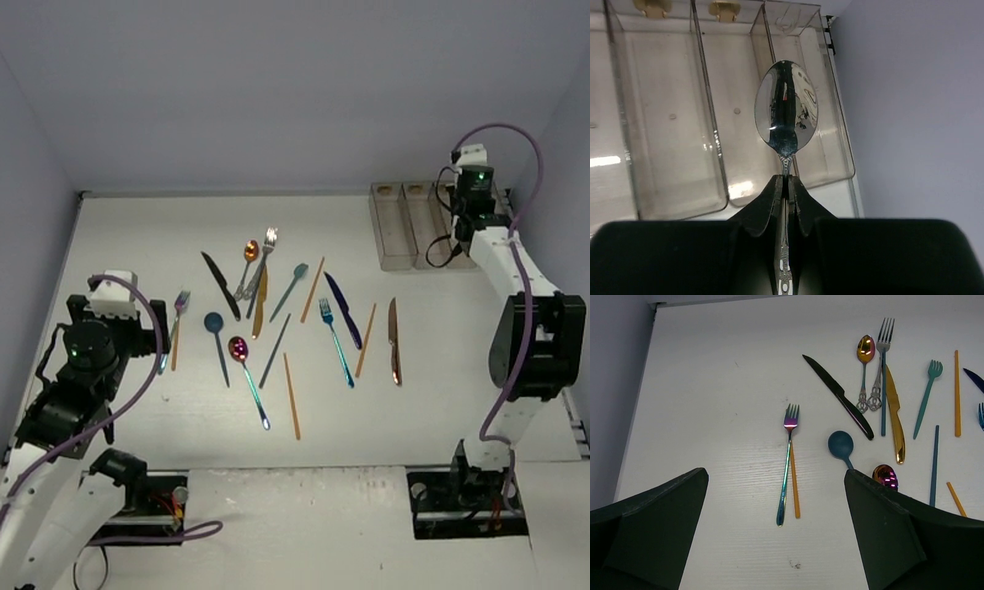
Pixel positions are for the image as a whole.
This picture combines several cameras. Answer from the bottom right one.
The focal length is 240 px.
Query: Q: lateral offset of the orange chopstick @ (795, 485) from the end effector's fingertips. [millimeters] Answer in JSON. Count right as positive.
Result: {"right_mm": 22}
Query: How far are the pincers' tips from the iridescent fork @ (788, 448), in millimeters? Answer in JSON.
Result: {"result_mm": 251}
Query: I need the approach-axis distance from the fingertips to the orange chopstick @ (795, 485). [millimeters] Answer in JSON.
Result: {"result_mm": 110}
